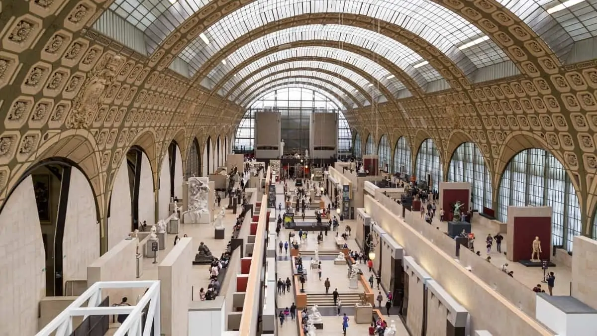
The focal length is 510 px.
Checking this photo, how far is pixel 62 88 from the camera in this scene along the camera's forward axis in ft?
55.2

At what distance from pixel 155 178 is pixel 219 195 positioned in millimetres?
11136

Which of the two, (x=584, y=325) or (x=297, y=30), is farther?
(x=297, y=30)

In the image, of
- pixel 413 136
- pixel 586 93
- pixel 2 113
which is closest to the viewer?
pixel 2 113

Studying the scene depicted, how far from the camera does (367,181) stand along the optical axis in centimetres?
4656

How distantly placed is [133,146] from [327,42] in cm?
2133

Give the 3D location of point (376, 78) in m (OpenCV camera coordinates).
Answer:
(8.62, -9.86, 56.22)

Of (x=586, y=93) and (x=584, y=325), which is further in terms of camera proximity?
(x=586, y=93)

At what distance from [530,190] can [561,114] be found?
968 cm

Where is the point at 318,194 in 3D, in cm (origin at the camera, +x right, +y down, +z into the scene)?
(261, 347, 6569)

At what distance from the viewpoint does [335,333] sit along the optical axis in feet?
83.4

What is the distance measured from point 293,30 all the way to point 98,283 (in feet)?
124

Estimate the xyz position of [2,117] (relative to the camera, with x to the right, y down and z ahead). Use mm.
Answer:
(-8354, -1419, 14344)

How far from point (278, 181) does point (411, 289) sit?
174ft

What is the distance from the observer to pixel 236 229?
3023 centimetres

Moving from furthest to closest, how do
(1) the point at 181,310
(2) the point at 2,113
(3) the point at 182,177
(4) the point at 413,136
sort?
(4) the point at 413,136 > (3) the point at 182,177 > (2) the point at 2,113 > (1) the point at 181,310

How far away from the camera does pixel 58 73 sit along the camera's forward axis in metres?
16.1

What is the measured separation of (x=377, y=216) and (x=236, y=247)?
600 inches

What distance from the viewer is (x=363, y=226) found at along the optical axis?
39219mm

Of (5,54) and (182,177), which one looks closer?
(5,54)

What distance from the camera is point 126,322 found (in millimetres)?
7234

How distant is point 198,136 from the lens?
176 feet

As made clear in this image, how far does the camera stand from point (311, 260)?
37.3m
